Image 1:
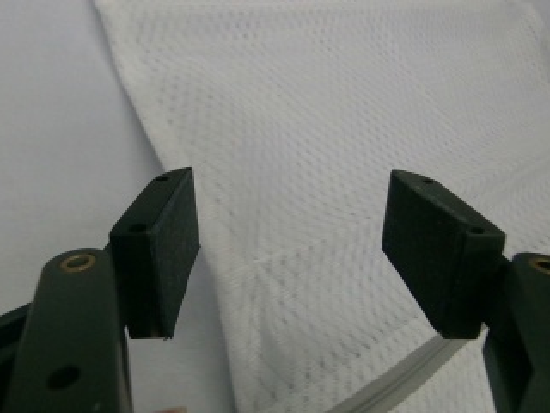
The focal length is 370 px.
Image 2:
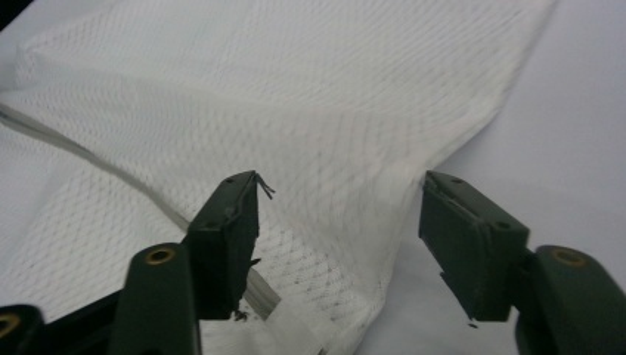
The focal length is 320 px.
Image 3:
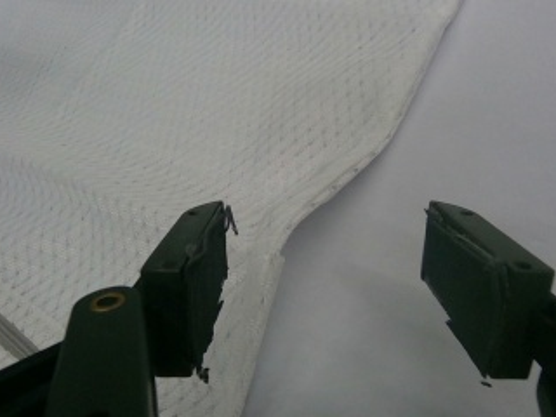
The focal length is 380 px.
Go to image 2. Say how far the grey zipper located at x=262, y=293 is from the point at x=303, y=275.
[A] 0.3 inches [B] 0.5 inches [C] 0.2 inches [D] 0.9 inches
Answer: [D] 0.9 inches
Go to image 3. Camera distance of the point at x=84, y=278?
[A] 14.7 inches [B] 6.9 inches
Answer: [B] 6.9 inches
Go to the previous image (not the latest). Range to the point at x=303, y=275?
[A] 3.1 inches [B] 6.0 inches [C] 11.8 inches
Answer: [B] 6.0 inches
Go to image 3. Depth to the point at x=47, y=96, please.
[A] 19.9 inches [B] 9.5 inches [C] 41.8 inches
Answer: [B] 9.5 inches
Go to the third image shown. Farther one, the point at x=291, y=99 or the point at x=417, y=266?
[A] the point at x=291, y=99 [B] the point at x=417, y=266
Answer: [A] the point at x=291, y=99
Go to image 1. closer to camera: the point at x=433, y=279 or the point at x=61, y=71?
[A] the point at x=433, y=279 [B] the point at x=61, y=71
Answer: [A] the point at x=433, y=279
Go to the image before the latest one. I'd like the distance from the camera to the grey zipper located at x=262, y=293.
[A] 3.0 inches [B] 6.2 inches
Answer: [B] 6.2 inches
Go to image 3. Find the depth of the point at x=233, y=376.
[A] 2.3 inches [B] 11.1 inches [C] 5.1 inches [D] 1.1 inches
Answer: [C] 5.1 inches
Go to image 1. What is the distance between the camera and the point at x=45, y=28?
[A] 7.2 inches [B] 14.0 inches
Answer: [A] 7.2 inches
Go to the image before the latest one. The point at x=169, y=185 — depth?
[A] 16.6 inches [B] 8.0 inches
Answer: [B] 8.0 inches
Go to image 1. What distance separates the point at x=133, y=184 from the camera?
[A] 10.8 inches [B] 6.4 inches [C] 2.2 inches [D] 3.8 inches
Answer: [B] 6.4 inches
